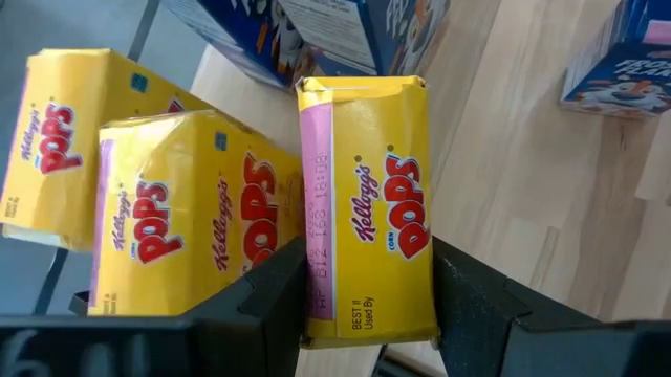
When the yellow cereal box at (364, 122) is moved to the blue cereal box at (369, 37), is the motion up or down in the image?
up
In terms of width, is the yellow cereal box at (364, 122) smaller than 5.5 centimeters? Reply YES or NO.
YES
